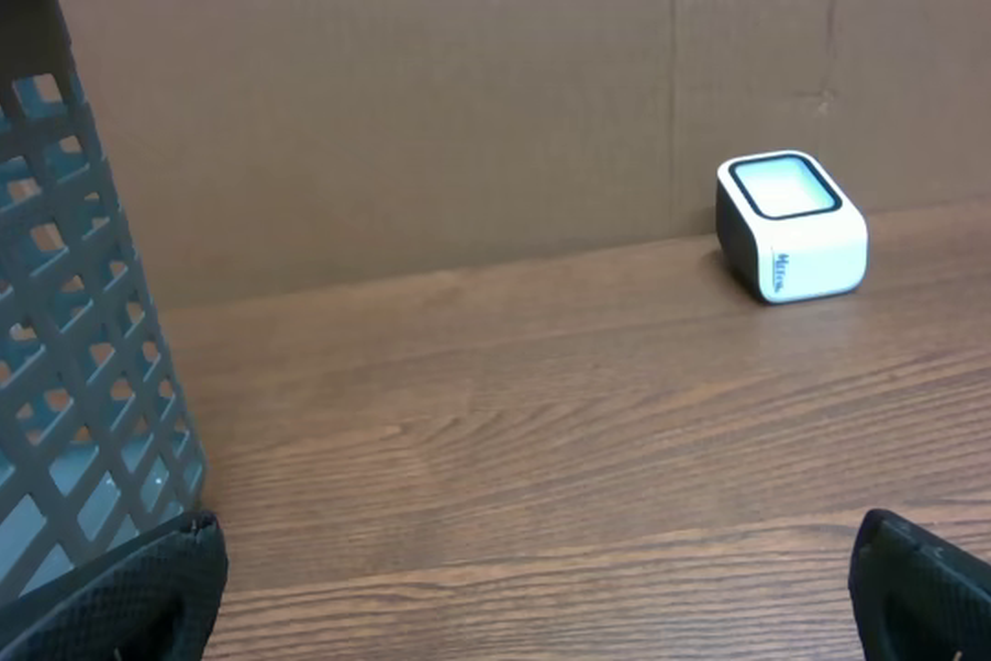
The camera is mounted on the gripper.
Is the white barcode scanner at (791, 226) on the gripper's right or left side?
right
how much further forward from the fingertips to the white barcode scanner at (791, 226)
Measure in millimeters.
385
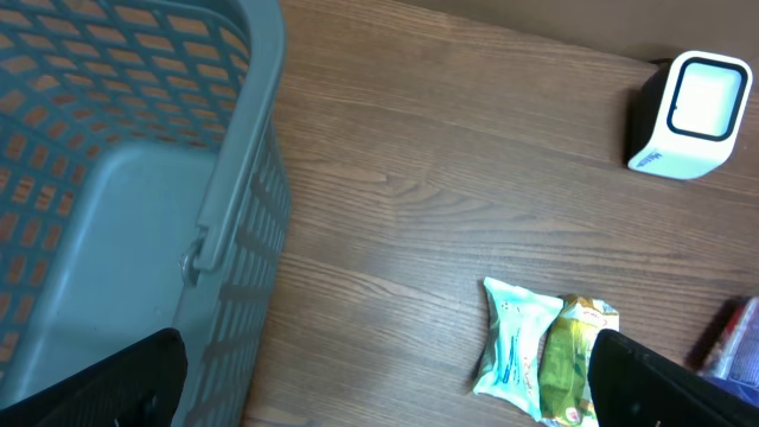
Is the snack pack at (525, 310) on the gripper's right or left side?
right
how much further forward from the fingertips to the snack pack at (525, 310)
Measure in millimeters.
258
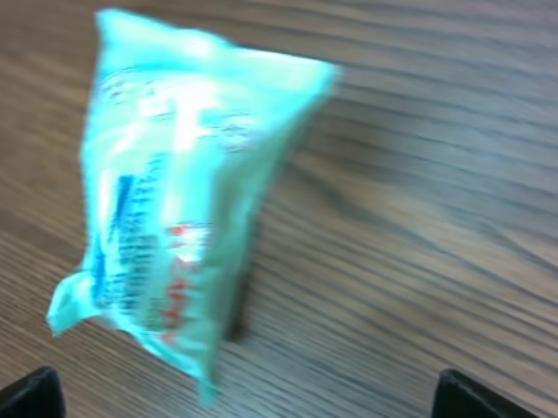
Is the teal packet at (203, 103) on the gripper's right or left side?
left
how much further forward from the fingertips to the teal packet at (203, 103)
Measure in millimeters.
76
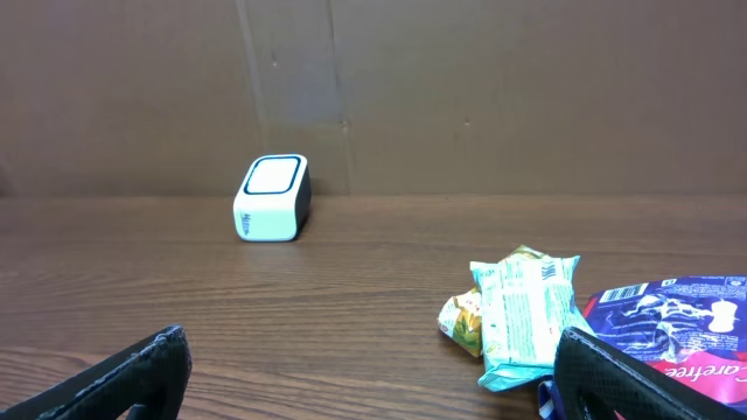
Is the teal packet at (530, 309) on the gripper's right or left side?
right
how much further forward from the fingertips to the teal packet at (530, 309)
Measure in millimeters.
140
